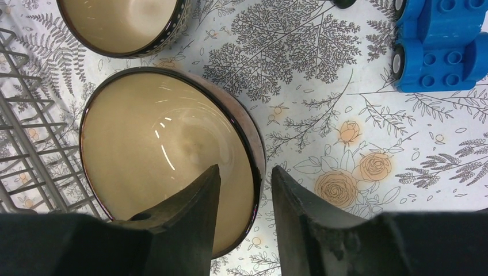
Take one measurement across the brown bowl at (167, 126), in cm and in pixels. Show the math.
Actual size ≈ 12.4 cm
Edges: (81, 120), (261, 187)
Size in the image = √((261 - 81)² + (187 - 120)²) = 192 px
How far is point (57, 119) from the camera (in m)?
0.29
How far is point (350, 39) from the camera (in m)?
0.21
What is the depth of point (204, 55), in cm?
24.2
